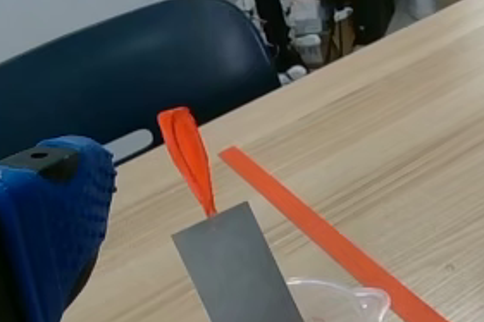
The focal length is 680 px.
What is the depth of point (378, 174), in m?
0.56
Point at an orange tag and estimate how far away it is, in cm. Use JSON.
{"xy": [185, 143], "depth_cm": 34.8}
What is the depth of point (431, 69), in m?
0.69
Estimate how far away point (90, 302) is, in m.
0.51
